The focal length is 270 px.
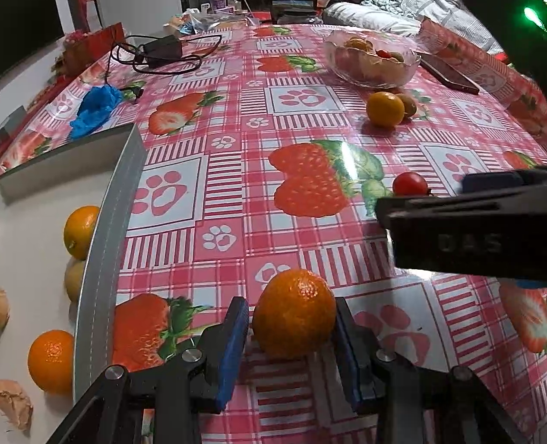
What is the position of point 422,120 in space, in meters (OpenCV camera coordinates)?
(0.154, -0.109, 0.232)

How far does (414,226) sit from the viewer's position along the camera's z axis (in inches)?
3.22

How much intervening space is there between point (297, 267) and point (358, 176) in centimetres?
8.4

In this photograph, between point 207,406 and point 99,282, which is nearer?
point 207,406

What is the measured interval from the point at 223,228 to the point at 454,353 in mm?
148

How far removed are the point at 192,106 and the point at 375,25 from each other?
1.747 metres

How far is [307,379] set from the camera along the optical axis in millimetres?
102

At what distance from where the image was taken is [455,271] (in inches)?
2.84

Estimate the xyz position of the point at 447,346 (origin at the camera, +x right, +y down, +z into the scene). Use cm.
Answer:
(8.9, 6.3, 10.4)

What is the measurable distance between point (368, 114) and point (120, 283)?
23.4cm

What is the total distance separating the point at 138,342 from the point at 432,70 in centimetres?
51.4

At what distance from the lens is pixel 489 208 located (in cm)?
6.4

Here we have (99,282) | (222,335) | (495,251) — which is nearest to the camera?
(495,251)

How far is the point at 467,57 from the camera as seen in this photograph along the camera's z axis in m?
0.362

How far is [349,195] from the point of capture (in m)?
0.168

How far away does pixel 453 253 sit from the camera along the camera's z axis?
7.2 cm

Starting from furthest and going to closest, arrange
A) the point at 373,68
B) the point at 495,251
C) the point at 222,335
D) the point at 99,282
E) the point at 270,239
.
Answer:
the point at 373,68 → the point at 270,239 → the point at 99,282 → the point at 222,335 → the point at 495,251

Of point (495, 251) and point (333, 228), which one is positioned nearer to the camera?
point (495, 251)

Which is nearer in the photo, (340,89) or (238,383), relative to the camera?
(238,383)

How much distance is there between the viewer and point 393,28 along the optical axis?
115.0 cm

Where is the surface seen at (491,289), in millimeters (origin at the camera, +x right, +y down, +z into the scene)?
(135, 40, 119)

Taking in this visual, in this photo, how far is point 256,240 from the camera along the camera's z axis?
15.0 cm

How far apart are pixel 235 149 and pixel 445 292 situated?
0.177 meters
